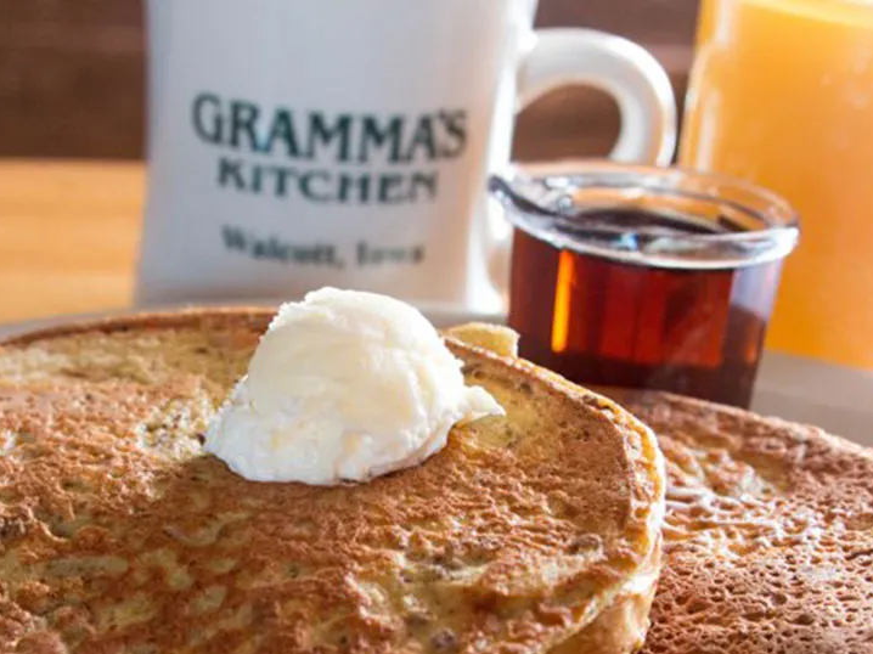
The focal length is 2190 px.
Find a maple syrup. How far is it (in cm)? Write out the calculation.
Pixel: (645, 276)
Edge pixels: (513, 247), (771, 305)
Apparent size = √((771 − 513)² + (305 − 247)²) = 264 px
Physical size ≈ 5.3 cm
Depth = focal length × physical size / apparent size = 2190 × 5.3 / 264 = 44.0 cm
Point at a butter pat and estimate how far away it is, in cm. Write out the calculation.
Pixel: (344, 393)
Edge pixels: (210, 428), (458, 364)
Apparent size = √((458 − 210)² + (428 − 364)²) = 256 px
Physical size ≈ 4.1 cm
Depth = focal length × physical size / apparent size = 2190 × 4.1 / 256 = 35.1 cm
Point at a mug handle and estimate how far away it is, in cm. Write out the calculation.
Pixel: (600, 73)
Edge pixels: (489, 277), (635, 44)
Apparent size = √((635 − 489)² + (277 − 44)²) = 275 px
Physical size ≈ 6.4 cm
Depth = focal length × physical size / apparent size = 2190 × 6.4 / 275 = 51.0 cm
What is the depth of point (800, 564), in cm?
35.9
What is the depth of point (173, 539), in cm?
33.5
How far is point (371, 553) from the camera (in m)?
0.327
